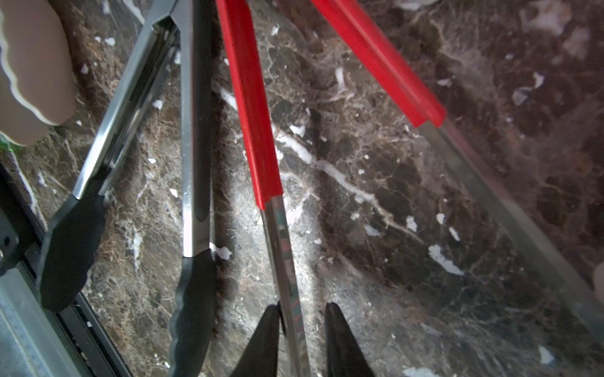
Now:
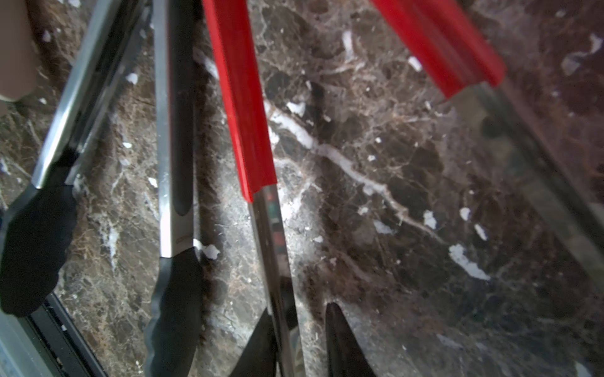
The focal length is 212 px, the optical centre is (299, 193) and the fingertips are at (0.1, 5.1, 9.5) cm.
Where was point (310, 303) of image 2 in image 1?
[311, 298]
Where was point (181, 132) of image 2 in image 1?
[202, 151]
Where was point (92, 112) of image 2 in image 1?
[124, 133]
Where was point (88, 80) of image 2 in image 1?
[123, 108]
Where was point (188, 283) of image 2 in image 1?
[205, 280]
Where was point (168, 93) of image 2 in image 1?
[191, 119]
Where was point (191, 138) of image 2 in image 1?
[209, 155]
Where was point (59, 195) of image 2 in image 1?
[93, 204]
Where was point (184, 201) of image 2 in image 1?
[203, 209]
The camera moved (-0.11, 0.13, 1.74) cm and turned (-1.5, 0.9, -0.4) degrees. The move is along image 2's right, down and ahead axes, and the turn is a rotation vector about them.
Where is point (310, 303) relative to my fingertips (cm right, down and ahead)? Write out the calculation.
Same point in image 1: (311, 298)
Lens distortion: small, but non-square pixels can throw off triangulation
Estimated depth: about 11.0 cm
Right of the camera: about 0.6 cm
Down from the camera: about 5.3 cm
Offset = (right, down, depth) - fingertips = (0.6, 5.3, 11.0) - (0.1, 5.1, 9.5) = (0.5, 0.2, 1.5) cm
If I closed now, would that point be between the fingertips? maybe
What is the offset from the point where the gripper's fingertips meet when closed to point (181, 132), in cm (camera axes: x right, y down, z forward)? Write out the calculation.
Same point in image 1: (202, 151)
Lens distortion: small
Without the rotation = (202, 151) rotated by (1.5, -0.9, 0.4) degrees = (198, 144)
Disparity in x = 198 - 181 = 17 px
Pixels from centre = 198 - 299 = -101 px
Depth = (focal length * move right - pixels from centre * move ahead) / disparity = (212 * (-0.11) - (-101) * 1.74) / 17 = (-23.32 - (-175.74)) / 17 = 152.42 / 17 = 9.0 cm
Right of the camera: about -5.0 cm
Down from the camera: about -2.4 cm
Offset = (right, down, depth) - fingertips = (-5.0, -2.4, 9.0) - (0.1, 5.1, 9.5) = (-5.1, -7.5, -0.5) cm
If I closed now, would that point be between the fingertips? no
